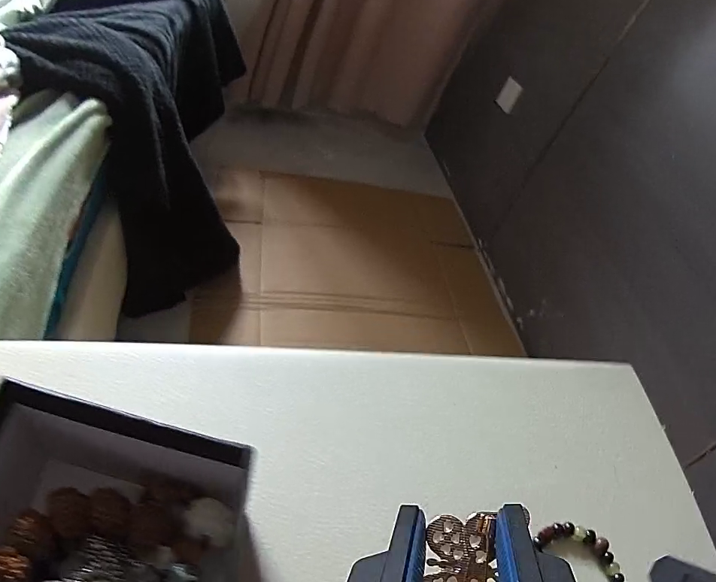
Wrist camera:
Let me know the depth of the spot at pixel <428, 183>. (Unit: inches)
Approximately 55.0 inches.
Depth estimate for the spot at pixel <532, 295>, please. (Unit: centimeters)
The spot at pixel <532, 295> sits about 96.9 centimeters away.
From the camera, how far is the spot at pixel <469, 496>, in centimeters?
I'd estimate 20.8 centimeters.
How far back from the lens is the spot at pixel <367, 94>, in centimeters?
146.6 centimeters from the camera.
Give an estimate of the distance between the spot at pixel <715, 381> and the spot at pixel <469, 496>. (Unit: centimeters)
My estimate is 55.0 centimeters.
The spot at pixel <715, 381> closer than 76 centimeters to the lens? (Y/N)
Y
